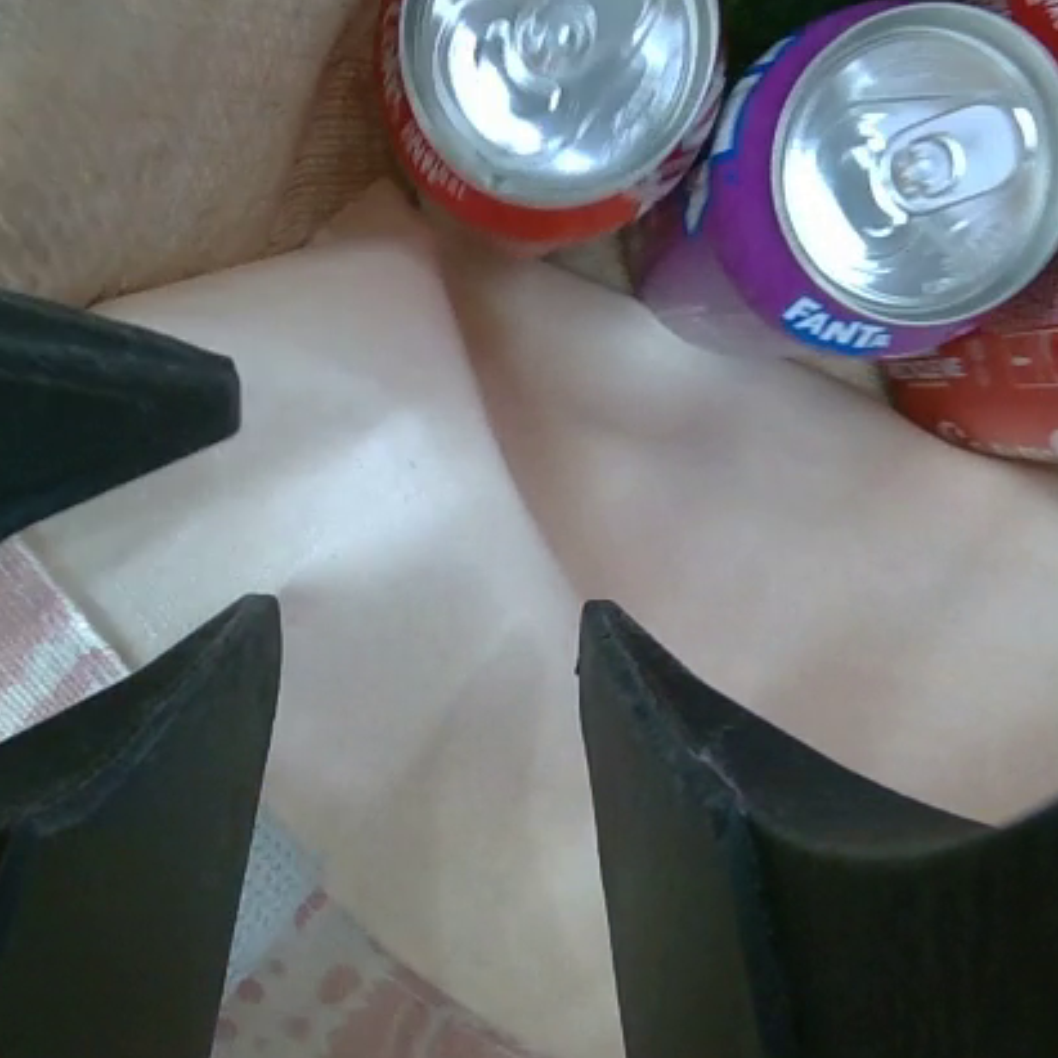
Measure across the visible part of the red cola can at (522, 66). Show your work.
Real size ≈ 5.9 cm
Endpoints: (377, 66), (719, 66)
Apparent size = 719 - 377 = 342 px
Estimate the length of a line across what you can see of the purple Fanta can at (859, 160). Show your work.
Real size ≈ 6.0 cm
Endpoints: (859, 6), (859, 356)
Apparent size = 356 - 6 = 350 px
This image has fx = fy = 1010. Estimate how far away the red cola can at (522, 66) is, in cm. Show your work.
Depth = focal length * real size / apparent size = 1010 * 5.9 / 342 = 17.4 cm
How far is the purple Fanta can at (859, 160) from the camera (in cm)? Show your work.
Depth = focal length * real size / apparent size = 1010 * 6.0 / 350 = 17.3 cm
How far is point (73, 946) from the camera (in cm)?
7.4
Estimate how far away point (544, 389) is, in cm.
26.4
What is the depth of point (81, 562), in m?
0.14
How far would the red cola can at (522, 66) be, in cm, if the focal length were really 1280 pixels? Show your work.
Depth = focal length * real size / apparent size = 1280 * 5.9 / 342 = 22.1 cm
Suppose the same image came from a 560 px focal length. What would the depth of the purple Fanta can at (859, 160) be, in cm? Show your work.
Depth = focal length * real size / apparent size = 560 * 6.0 / 350 = 9.6 cm
